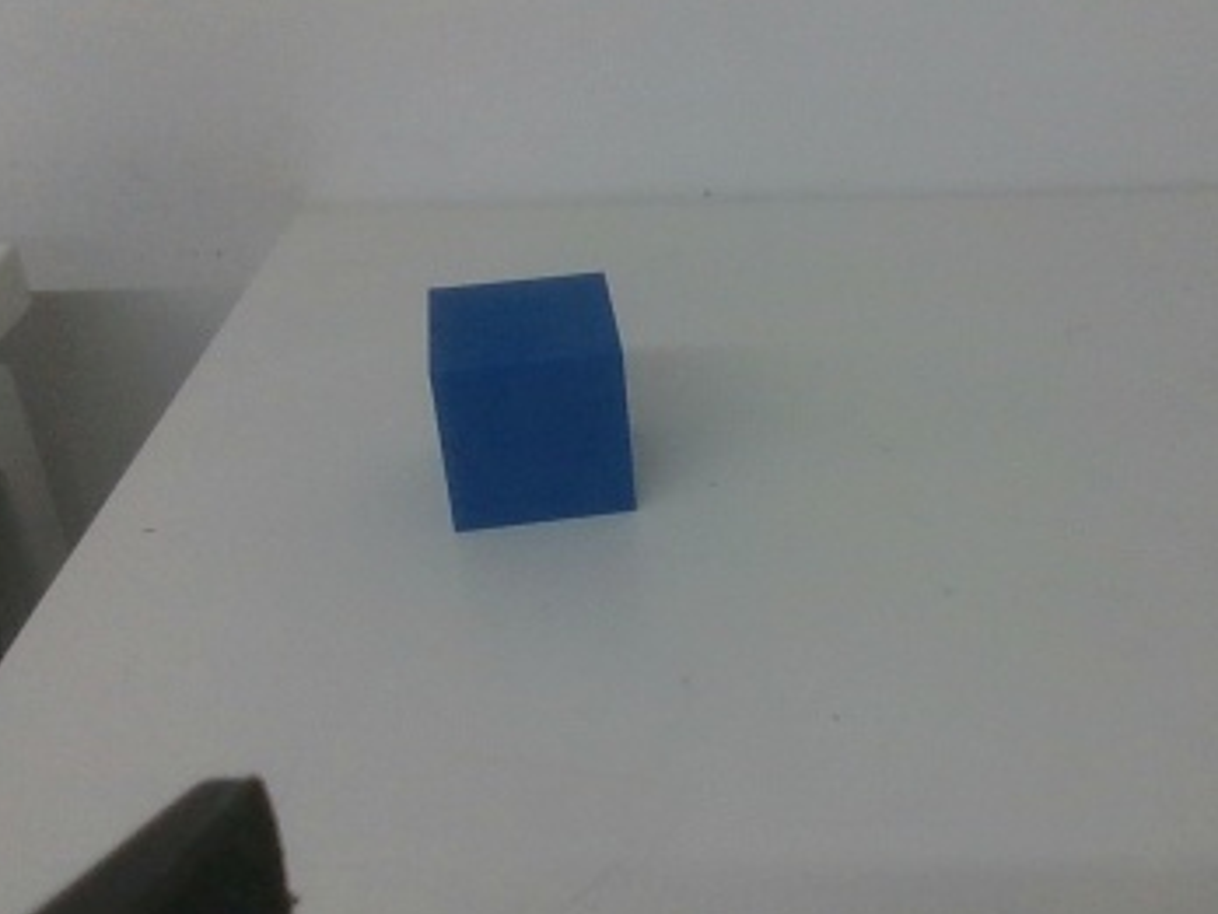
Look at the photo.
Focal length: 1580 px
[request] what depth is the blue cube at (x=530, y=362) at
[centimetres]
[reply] 42 cm
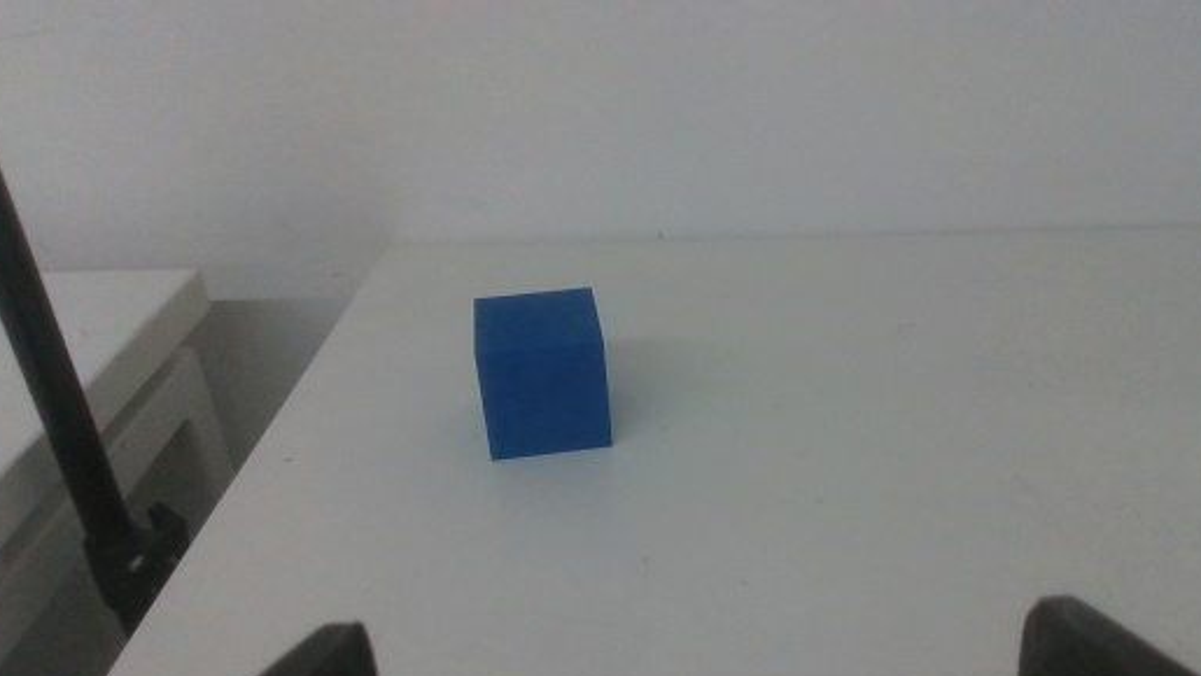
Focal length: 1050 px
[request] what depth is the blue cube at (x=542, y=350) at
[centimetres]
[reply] 42 cm
